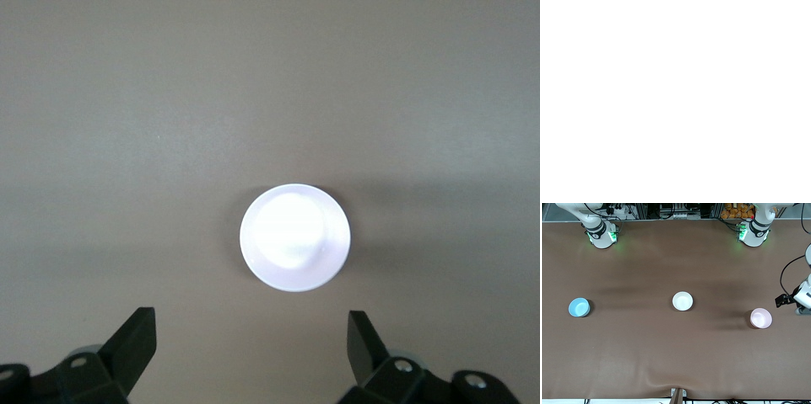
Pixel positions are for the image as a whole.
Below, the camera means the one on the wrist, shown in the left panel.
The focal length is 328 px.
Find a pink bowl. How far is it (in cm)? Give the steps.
Pixel: (295, 237)
Edge pixels: (239, 237), (350, 237)
Apparent size = 350 − 239 = 111 px
Real size ≈ 12.5 cm
Depth = focal length × real size / apparent size = 328 × 12.5 / 111 = 36.9 cm
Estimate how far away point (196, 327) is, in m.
0.416
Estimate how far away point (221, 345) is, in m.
0.418
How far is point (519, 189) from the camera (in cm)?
38.5
